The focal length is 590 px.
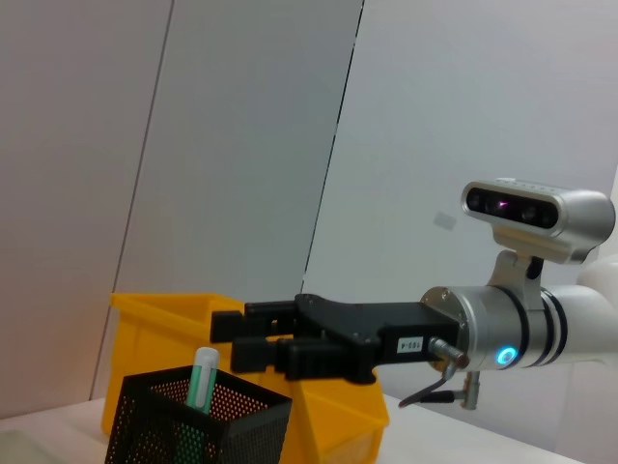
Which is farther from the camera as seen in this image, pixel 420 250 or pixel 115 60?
pixel 420 250

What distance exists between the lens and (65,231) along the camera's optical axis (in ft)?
1.691

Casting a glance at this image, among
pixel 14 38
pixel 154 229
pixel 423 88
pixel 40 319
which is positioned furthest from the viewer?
pixel 423 88

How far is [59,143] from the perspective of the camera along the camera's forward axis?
0.493m

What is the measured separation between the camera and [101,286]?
0.564 m

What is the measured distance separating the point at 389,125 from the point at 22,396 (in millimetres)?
642

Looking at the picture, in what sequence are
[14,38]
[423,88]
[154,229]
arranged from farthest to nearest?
[423,88]
[154,229]
[14,38]

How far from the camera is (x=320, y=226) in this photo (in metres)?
0.958

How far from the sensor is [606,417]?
0.782m

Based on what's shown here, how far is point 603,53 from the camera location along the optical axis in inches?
32.15

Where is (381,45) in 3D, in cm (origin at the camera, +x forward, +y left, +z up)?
(94.1, -12.6, 30.1)

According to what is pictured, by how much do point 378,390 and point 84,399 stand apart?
0.924 feet

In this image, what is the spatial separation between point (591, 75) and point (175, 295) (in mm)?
645

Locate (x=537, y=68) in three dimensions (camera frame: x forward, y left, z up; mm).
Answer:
(848, -335, 238)

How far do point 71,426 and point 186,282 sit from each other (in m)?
0.211

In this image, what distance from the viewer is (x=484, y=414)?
2.734 feet

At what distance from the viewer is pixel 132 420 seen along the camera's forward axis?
0.317 m

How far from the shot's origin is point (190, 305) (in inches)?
22.67

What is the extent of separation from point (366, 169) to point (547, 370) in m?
0.391

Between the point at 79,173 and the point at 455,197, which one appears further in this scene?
the point at 455,197

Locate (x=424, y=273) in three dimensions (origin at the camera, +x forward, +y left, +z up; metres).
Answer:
(0.889, -0.184, -0.058)

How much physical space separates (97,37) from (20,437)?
0.331 m
